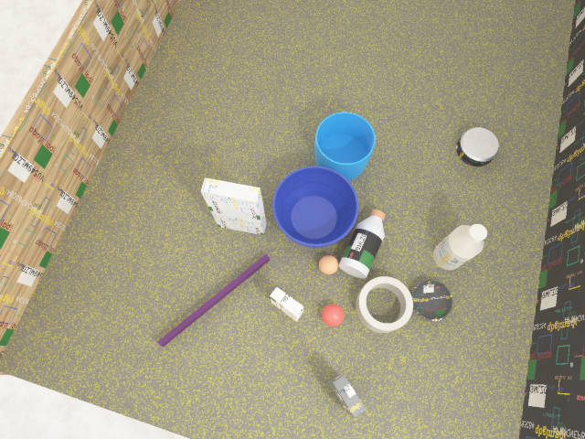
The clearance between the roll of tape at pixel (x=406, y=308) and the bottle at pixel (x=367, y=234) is 1 centimeter.
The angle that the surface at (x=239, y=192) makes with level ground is 1 deg.
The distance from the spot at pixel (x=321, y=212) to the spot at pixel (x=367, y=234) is 12 centimeters.
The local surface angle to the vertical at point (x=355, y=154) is 90 deg.
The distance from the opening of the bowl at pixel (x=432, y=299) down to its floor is 2 centimeters.
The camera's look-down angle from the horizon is 71 deg.
